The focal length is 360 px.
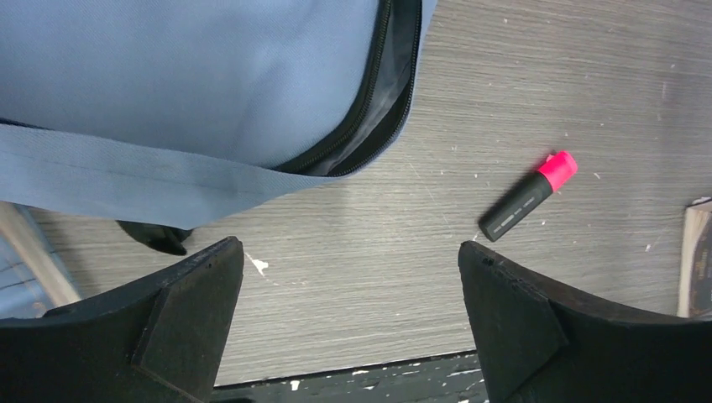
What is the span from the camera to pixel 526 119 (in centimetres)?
32.4

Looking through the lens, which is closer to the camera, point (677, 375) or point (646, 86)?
point (677, 375)

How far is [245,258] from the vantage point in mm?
271

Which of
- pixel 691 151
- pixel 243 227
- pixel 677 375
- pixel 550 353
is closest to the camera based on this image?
pixel 677 375

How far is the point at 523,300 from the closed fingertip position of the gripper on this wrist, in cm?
7.4

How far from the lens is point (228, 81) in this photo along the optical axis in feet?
0.650

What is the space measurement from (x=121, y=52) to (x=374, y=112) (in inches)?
5.31

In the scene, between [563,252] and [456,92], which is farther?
[563,252]

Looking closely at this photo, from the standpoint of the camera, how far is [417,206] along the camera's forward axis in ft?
1.008

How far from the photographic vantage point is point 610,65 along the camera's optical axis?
341 millimetres

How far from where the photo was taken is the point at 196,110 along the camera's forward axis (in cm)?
19.6

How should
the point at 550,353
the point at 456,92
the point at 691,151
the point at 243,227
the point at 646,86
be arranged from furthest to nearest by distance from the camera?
1. the point at 691,151
2. the point at 646,86
3. the point at 456,92
4. the point at 243,227
5. the point at 550,353

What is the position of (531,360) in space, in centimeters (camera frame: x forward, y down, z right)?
(8.8, 3.8, 4.3)

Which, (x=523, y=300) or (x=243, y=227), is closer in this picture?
(x=523, y=300)

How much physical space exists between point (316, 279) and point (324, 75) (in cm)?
16.0

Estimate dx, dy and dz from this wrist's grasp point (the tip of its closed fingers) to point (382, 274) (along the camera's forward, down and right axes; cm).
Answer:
(16.0, 4.3, 2.5)

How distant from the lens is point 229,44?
0.645 feet

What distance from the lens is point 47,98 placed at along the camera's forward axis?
0.177 meters

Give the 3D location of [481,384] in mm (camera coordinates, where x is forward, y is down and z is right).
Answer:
(366, 184, 128)

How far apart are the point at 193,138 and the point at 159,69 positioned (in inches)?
1.53

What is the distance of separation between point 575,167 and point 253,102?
0.290 m

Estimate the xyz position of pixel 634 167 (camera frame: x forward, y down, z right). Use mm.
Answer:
(376, -38, 292)

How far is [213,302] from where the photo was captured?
0.117m

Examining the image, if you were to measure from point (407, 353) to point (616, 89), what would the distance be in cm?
32.3

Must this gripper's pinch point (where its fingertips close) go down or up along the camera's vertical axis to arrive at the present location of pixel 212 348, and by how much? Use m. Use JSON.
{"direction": "down", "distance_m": 0.029}

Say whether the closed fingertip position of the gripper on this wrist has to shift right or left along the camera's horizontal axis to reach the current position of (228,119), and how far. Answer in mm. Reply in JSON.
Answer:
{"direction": "left", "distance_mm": 68}

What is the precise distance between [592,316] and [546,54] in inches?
12.50
